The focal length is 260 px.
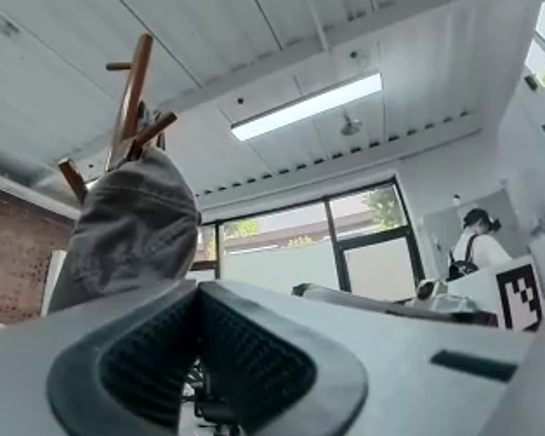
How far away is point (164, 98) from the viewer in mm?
1956

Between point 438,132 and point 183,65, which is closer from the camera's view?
point 183,65

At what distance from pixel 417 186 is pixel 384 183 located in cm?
44.1

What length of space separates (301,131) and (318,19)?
147.9 centimetres

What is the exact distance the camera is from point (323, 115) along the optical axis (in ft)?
8.455

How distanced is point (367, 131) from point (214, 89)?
1.910 m

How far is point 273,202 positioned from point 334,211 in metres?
0.835

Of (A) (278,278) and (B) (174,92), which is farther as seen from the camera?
(A) (278,278)

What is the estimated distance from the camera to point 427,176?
3.228 meters

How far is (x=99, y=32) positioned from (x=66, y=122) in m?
1.225

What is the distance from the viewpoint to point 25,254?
260.1 centimetres

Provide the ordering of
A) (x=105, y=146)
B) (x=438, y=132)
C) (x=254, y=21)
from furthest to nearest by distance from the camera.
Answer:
(x=438, y=132), (x=105, y=146), (x=254, y=21)

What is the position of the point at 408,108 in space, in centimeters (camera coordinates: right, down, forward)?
(152.8, -109.9, 266.2)

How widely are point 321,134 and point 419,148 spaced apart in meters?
1.281

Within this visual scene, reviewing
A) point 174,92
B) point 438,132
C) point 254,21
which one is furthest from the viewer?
point 438,132

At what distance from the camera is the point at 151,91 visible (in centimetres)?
184.9

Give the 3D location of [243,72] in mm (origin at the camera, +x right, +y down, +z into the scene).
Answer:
(-178, -1102, 1789)

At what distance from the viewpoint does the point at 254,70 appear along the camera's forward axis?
5.778ft

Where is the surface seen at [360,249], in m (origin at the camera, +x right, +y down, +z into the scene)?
(1.128, 0.415, 3.514)

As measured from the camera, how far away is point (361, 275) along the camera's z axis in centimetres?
345.0

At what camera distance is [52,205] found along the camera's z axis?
281.0cm

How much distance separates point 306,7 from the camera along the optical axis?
141.3 cm
